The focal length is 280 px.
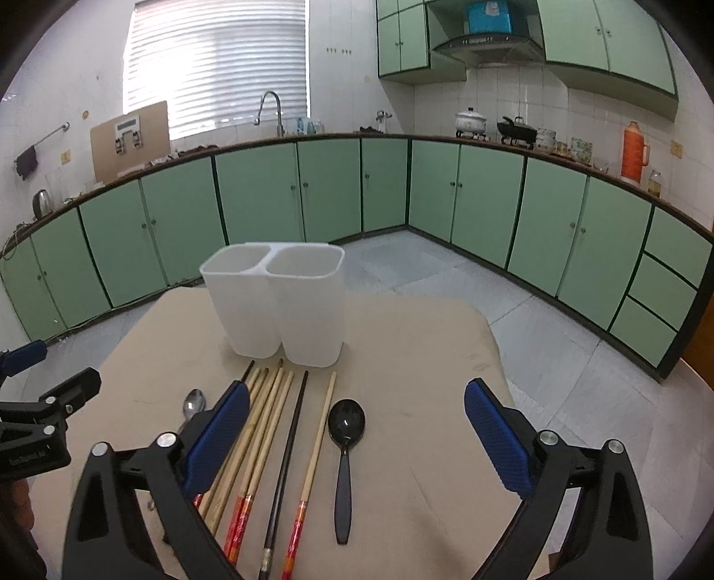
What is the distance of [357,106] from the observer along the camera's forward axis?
188.8cm

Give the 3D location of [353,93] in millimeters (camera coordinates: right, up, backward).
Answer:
(-32, 1775, -1805)

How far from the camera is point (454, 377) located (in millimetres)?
283

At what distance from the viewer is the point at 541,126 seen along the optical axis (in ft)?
4.067

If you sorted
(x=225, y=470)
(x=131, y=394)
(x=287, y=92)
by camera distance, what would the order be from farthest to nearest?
(x=287, y=92) > (x=131, y=394) > (x=225, y=470)

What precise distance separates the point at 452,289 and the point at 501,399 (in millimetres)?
1194

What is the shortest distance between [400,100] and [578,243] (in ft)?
6.703

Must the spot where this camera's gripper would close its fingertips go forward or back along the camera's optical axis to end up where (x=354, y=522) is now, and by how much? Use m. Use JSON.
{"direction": "forward", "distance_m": 0.032}

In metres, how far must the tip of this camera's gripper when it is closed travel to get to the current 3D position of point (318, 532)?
0.142

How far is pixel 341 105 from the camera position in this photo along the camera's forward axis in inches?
71.71

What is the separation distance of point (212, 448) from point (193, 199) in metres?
1.537

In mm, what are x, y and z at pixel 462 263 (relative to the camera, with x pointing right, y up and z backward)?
(669, 260, -1638)

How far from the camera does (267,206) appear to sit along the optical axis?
1.450m

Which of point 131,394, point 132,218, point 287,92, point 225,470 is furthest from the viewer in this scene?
point 287,92

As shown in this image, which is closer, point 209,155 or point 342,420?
point 342,420

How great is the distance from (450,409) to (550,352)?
1045 mm

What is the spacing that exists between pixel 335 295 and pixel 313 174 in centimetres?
147.6

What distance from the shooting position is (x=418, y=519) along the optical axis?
0.524 ft

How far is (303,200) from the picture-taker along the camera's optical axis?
5.068 ft

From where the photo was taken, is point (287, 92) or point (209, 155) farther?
point (287, 92)

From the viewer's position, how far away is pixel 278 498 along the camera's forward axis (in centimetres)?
17.4

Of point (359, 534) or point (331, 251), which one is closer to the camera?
point (359, 534)

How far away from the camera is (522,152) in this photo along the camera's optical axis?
41.80 inches

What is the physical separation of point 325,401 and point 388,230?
6.325 feet

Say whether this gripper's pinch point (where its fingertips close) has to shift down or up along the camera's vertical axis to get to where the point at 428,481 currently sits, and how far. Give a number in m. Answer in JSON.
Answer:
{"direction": "down", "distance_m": 0.110}

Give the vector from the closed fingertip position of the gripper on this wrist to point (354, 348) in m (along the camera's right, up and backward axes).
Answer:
(-0.005, -0.016, -0.200)

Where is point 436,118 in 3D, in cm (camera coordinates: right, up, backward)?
(72.4, 168.8, -200.2)
